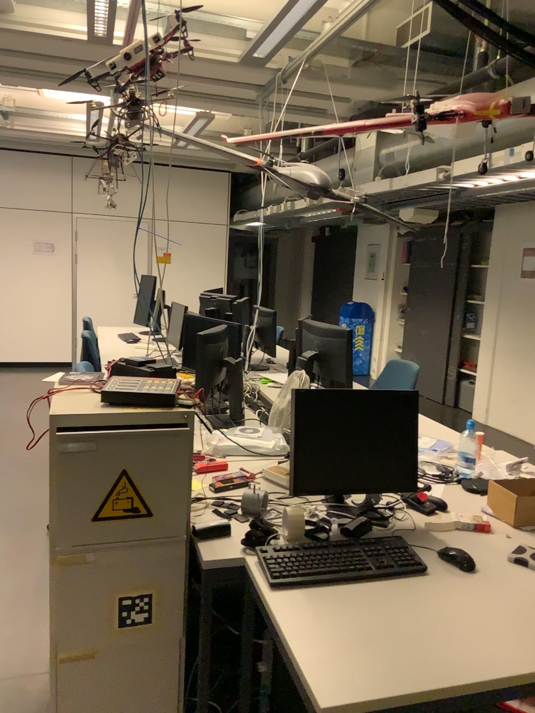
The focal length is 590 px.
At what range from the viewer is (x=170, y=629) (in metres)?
1.84

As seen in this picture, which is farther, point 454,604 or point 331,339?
point 331,339

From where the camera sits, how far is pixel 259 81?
4.05 meters

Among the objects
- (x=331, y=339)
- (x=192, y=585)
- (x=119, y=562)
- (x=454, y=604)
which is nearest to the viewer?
(x=454, y=604)

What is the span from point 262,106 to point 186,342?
6.56 ft

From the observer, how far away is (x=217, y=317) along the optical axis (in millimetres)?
3895

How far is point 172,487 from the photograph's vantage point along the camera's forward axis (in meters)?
1.76

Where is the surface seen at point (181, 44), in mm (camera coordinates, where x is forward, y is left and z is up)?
(2547, 367, 1309)

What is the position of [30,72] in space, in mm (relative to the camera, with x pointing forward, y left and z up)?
(4082, 1625, 1905)

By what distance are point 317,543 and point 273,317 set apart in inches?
122

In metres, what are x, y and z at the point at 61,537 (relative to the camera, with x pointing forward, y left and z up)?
(1.70, 0.59, -0.54)

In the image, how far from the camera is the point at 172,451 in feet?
5.70

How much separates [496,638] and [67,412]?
1.25 meters

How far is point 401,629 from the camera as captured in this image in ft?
4.48

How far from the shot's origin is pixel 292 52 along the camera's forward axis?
11.9 ft

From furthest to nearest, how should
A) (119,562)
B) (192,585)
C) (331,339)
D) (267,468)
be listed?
(331,339) → (267,468) → (192,585) → (119,562)

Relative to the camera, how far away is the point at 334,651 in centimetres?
127

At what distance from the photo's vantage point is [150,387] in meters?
1.86

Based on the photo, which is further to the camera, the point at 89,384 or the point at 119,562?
the point at 89,384

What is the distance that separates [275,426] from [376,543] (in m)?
1.07

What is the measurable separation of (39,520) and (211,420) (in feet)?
4.73

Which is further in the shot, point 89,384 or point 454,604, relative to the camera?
point 89,384

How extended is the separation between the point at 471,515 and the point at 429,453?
65 cm
